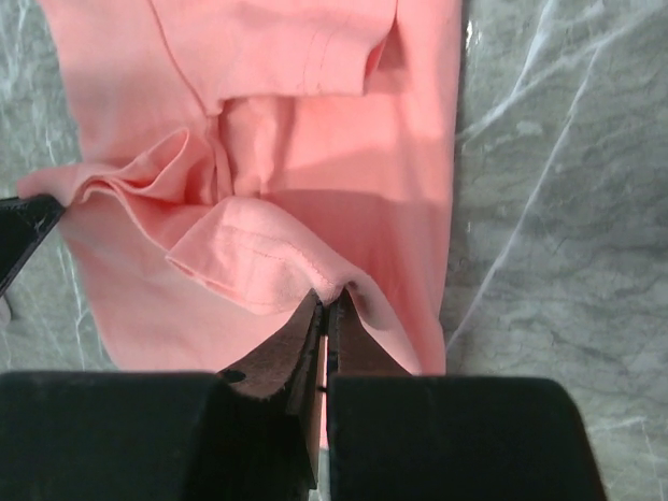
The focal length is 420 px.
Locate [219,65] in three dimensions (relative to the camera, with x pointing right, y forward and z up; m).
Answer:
(-0.049, 0.182, 0.080)

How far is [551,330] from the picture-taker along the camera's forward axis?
18.1 centimetres

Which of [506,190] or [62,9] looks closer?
[506,190]

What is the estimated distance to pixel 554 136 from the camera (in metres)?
0.151

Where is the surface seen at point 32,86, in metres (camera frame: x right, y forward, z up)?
(-0.198, 0.278, 0.108)

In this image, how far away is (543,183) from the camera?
15.9 cm

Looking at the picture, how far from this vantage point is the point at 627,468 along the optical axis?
19.0cm

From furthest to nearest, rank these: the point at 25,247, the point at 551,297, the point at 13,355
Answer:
1. the point at 13,355
2. the point at 25,247
3. the point at 551,297

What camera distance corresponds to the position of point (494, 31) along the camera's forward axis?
0.480ft

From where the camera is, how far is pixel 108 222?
0.767ft

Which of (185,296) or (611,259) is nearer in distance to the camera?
(611,259)

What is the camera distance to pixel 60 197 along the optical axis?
0.224m

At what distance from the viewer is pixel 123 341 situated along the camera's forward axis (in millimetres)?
286

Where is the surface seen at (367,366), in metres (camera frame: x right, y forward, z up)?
(0.006, 0.080, -0.022)

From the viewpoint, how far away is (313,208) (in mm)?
199

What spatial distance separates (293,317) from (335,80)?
0.087m

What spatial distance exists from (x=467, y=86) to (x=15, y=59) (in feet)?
0.947

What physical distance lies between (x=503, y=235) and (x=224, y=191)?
13.2 cm

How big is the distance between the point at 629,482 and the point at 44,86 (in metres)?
0.396

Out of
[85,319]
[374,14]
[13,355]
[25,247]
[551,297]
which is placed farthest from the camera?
[13,355]

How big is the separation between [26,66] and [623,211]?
0.343 m

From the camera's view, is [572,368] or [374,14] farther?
[572,368]

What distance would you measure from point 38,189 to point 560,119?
0.822ft
